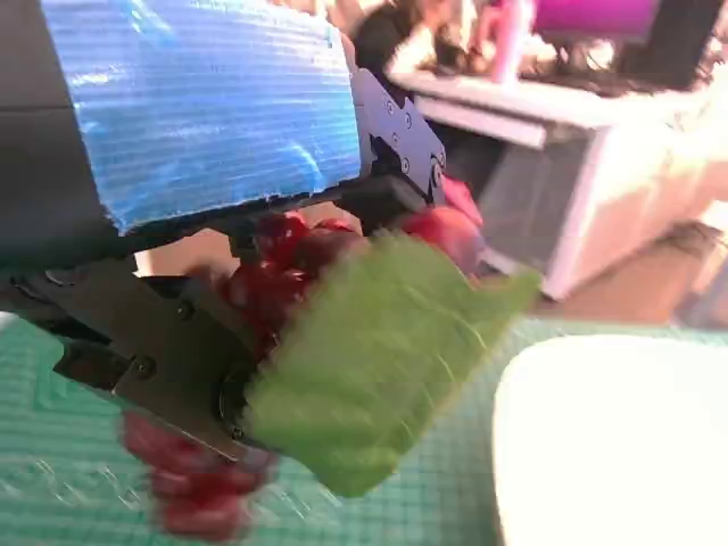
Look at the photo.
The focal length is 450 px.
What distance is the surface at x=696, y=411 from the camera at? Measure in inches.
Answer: It's roughly 10.9 inches from the lens.
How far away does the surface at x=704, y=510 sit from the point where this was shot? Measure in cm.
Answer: The camera is 23.3 centimetres from the surface at x=704, y=510.
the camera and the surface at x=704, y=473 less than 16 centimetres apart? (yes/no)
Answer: No.
